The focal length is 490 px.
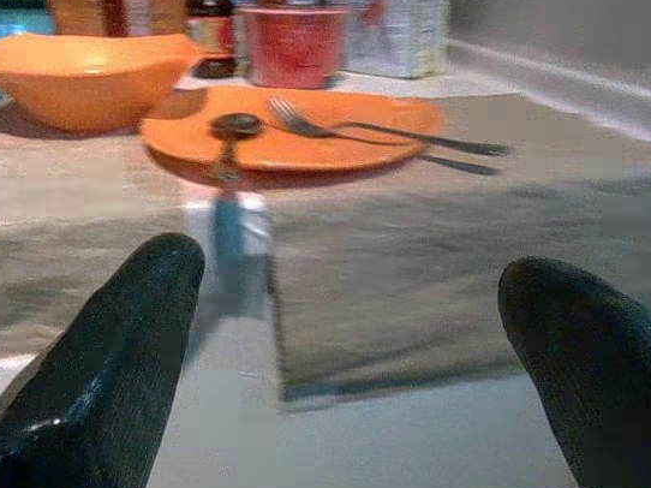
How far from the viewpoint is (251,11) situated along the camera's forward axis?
51.5 centimetres

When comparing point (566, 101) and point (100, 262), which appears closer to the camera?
point (100, 262)

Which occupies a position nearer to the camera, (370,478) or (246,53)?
(370,478)

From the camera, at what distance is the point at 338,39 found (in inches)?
21.26

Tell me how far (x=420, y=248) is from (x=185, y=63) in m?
0.230

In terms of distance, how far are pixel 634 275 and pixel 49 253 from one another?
42.0 cm

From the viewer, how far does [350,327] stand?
340 mm

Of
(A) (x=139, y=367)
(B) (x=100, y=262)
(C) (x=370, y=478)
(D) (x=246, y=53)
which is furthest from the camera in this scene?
(D) (x=246, y=53)

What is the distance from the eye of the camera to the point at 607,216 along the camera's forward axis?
35.4 cm

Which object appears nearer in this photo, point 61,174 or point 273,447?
point 61,174

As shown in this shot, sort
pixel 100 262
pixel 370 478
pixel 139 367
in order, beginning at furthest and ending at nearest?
pixel 370 478
pixel 100 262
pixel 139 367

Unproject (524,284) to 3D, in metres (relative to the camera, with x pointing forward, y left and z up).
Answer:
(0.094, -0.038, -0.008)

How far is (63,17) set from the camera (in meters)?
0.586

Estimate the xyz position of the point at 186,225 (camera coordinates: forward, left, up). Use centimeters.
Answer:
(27.7, 7.8, 1.1)

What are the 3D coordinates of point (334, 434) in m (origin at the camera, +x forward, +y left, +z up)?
(0.432, -0.008, -0.166)

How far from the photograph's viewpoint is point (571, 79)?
498 millimetres

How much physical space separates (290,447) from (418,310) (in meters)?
0.177

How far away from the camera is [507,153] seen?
1.206 ft

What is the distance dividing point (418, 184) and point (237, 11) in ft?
1.356

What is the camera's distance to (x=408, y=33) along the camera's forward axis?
592mm

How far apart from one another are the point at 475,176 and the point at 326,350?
0.510 feet

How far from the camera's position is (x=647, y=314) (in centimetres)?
7.5

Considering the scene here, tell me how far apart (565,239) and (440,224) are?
10.6 cm
